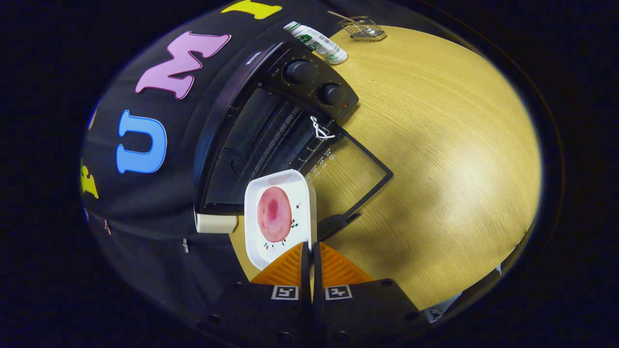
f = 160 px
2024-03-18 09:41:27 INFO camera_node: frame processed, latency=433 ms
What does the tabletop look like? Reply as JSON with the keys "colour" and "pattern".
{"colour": "light tan", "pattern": "wood grain"}
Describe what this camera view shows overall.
A wide, round view looks down on a light wood-look table with a black toaster oven whose door is open. A white tray with a round pinkish-red item on it sits by the oven, just beyond the gripper's orange fingers. Black fabric with colourful letters on it is behind the oven.
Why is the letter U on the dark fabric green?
It isn't green; it's blue.
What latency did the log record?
433 ms
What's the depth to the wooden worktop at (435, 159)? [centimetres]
About 16.8 cm
